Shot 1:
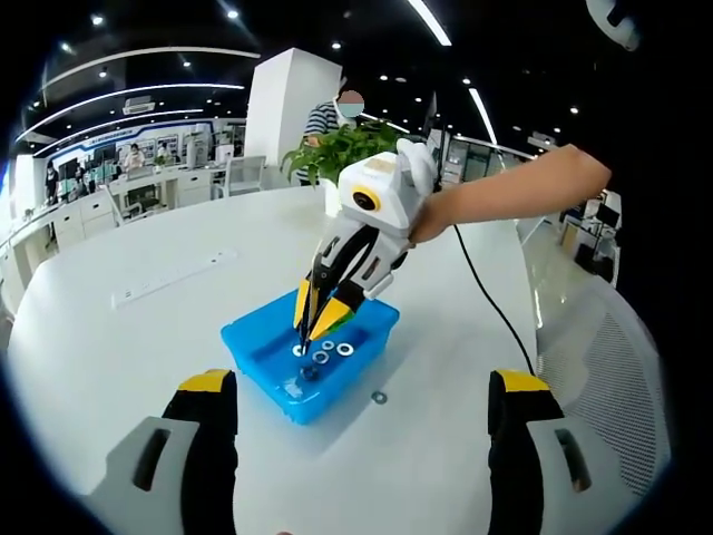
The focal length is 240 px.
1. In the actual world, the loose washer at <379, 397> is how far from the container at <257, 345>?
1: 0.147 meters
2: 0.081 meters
1
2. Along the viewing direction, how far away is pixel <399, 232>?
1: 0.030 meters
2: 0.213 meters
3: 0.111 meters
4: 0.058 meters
2
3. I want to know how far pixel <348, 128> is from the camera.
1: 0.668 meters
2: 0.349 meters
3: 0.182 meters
1
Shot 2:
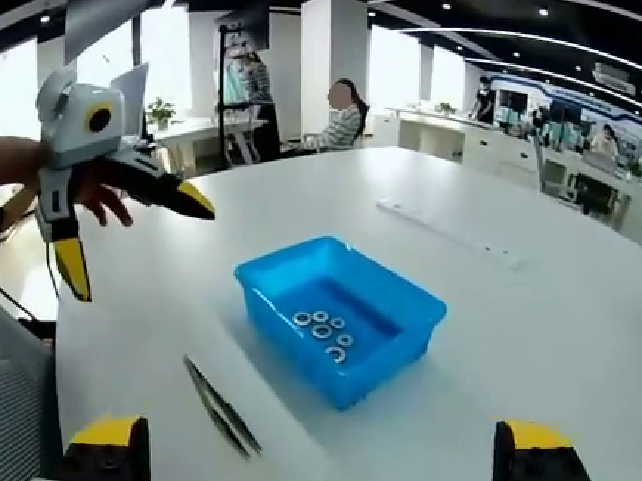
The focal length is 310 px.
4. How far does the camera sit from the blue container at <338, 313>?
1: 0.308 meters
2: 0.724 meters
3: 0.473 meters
1
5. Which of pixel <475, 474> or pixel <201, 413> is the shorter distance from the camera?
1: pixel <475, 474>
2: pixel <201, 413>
1
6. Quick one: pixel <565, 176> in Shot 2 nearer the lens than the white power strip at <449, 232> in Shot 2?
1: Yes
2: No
2
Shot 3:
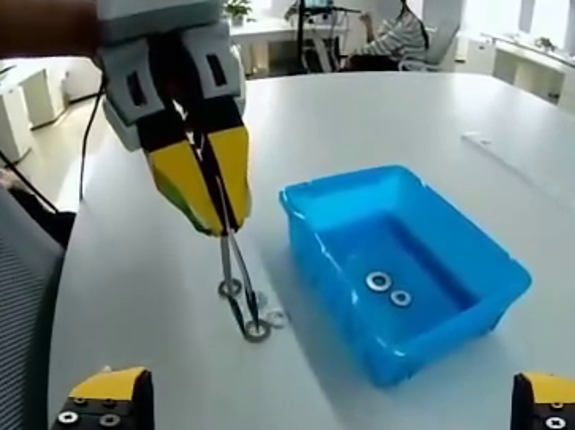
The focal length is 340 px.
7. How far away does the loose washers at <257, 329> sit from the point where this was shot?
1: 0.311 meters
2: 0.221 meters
2
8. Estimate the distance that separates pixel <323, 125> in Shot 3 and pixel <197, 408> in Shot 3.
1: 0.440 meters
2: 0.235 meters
1
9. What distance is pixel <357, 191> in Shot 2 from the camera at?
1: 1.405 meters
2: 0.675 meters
2
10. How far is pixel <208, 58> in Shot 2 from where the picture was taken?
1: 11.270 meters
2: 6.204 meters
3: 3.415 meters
3
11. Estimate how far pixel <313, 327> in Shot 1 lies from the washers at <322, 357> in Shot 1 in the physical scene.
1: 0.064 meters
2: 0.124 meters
1
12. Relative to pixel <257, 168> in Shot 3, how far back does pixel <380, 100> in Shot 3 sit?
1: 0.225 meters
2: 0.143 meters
1
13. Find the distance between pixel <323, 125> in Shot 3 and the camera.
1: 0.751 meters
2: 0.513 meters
2
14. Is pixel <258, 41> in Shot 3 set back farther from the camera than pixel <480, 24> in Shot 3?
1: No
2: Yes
1
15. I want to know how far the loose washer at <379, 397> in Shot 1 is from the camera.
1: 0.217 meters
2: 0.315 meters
1
